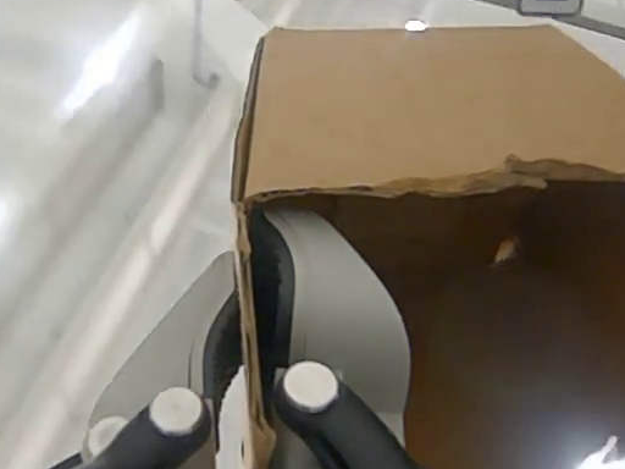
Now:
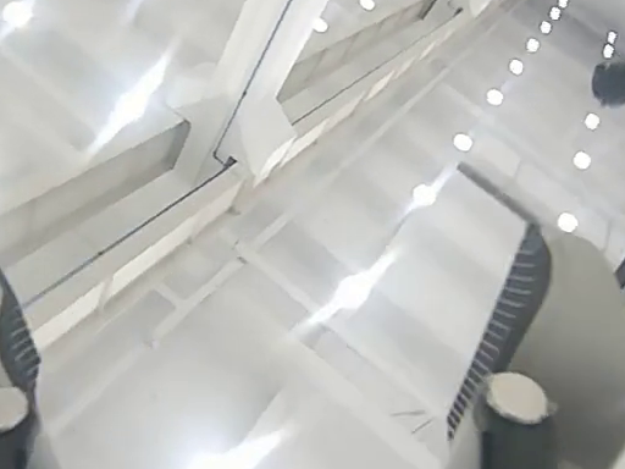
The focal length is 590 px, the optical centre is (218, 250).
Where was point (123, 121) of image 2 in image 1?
[97, 85]
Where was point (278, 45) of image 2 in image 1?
out of view
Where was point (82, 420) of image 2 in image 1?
hidden
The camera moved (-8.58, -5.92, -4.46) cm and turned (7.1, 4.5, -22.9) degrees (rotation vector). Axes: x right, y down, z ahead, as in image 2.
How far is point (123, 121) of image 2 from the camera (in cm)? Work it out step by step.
In image 1: (97, 85)
Lens distortion: small
Corrected for the turn = (97, 85) rotated by (-7.1, -4.5, 22.9) degrees = (112, 116)
Shift in x = 112 − 123 = -11 px
Pixels from centre = 112 − 218 = -106 px
Depth = (focal length × move right − pixels from centre × move ahead) / shift = (590 × (-8.58) − (-106) × (-4.46)) / (-11) = (-5062.2 − 472.76) / (-11) = -5534.96 / (-11) = 503.2 cm
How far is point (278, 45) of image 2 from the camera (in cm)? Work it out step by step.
In image 1: out of view, so can't triangulate
Estimated depth ≈ 517.0 cm
